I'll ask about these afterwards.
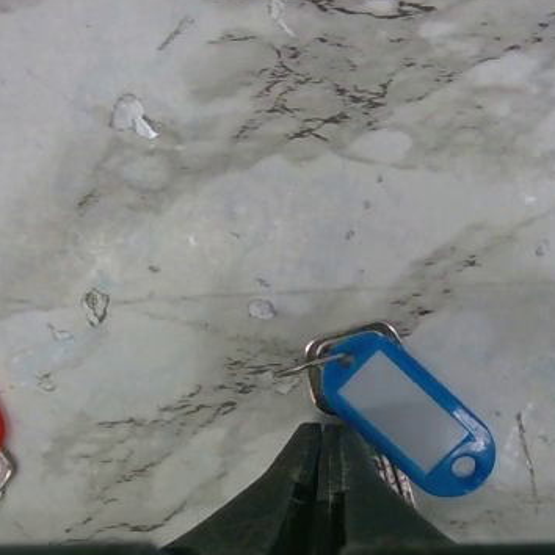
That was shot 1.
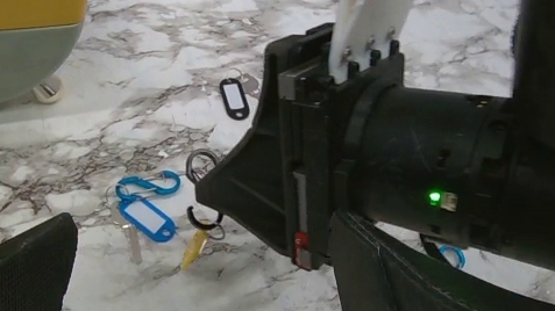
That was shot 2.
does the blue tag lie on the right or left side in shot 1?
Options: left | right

right

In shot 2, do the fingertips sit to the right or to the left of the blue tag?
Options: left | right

right

